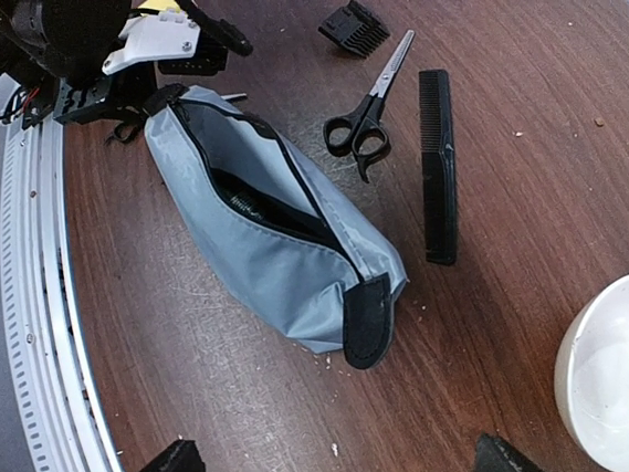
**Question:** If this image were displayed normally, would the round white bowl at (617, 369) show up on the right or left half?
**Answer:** right

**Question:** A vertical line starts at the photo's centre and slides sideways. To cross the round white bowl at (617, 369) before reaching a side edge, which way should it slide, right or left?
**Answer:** right

